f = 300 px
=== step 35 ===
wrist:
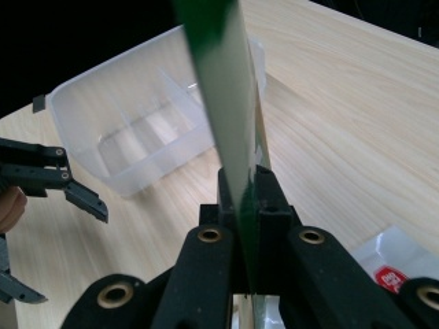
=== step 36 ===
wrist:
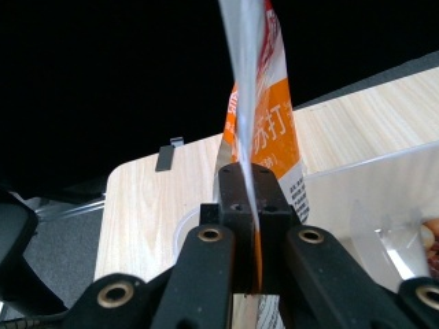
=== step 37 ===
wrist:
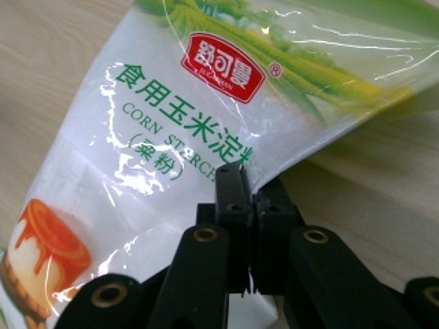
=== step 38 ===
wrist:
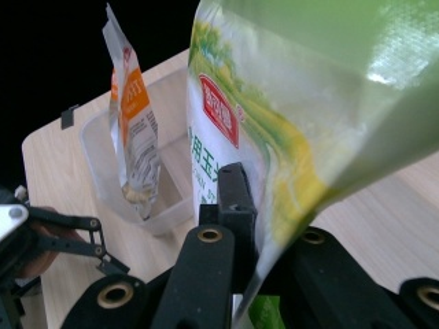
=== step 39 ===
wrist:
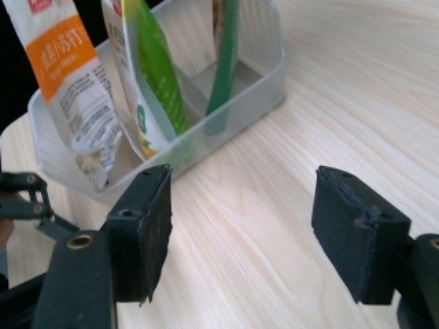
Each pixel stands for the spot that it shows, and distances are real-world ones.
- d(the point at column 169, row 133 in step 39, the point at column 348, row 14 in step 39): 262 millimetres.
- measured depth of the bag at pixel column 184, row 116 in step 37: 99 millimetres.
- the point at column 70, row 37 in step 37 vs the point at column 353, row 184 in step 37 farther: The point at column 70, row 37 in step 37.
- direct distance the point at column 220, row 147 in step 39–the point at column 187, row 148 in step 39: 46 millimetres.
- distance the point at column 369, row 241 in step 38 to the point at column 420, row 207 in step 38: 65 millimetres.
